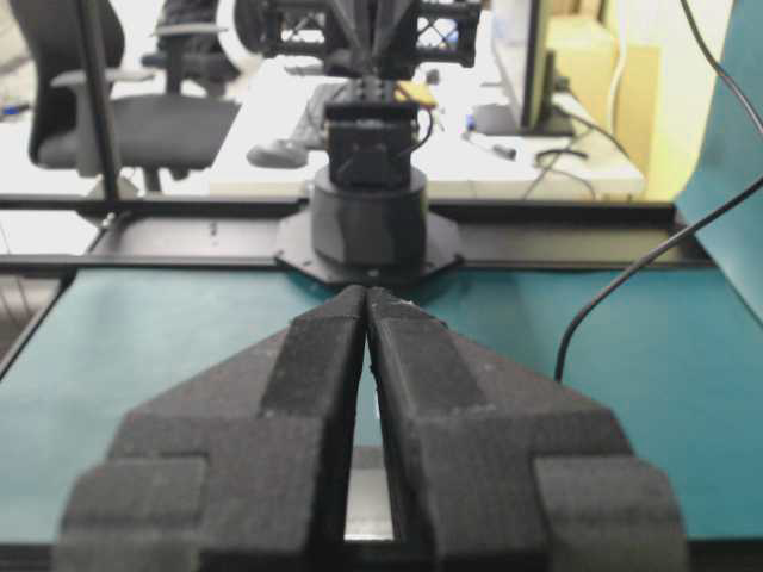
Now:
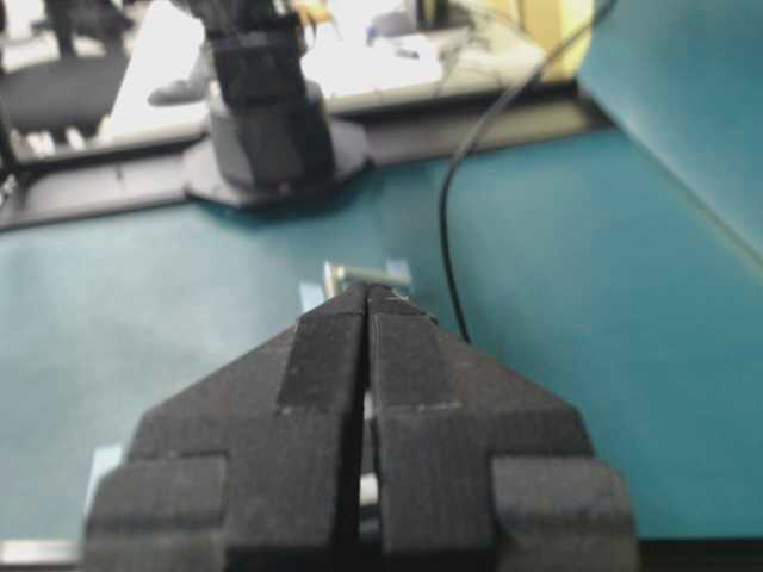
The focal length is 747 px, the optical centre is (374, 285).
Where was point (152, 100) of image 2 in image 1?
[251, 156]
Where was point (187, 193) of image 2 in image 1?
[278, 261]
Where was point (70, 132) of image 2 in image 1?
[162, 172]
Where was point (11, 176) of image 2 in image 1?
[111, 214]
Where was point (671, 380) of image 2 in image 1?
out of view
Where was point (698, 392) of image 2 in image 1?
out of view
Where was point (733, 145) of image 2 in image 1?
out of view
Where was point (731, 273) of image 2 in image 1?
out of view
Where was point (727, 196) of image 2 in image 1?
out of view
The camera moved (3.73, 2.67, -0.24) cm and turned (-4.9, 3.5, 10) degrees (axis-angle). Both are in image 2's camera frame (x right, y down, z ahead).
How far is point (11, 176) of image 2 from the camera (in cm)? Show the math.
Same point in image 1: (111, 214)
Lens distortion: small
Without the rotation = (111, 214) rotated by (4.9, -3.5, -10) degrees = (42, 199)
Shift in x = 42 − 11 = 31 px
Pixels from centre = 42 − 374 = -332 px
Depth = (focal length × move right − pixels from centre × move ahead) ÷ shift = (747 × 3.73 − (-332) × (-0.24)) ÷ 31 = (2786.31 − 79.68) ÷ 31 = 2706.63 ÷ 31 = 87.3 cm
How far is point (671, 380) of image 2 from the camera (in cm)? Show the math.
Same point in image 1: out of view, so can't triangulate
Depth ≈ 51.6 cm
